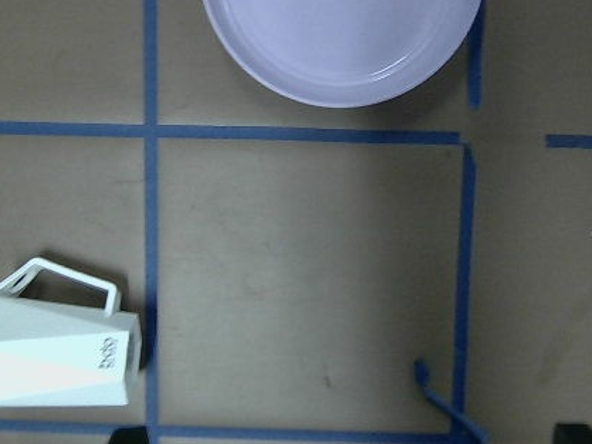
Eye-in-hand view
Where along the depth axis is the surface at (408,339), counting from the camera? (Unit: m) About 0.515 m.
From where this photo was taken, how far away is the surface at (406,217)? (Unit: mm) The depth is 500 mm.
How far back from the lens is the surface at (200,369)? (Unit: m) Around 0.523 m.
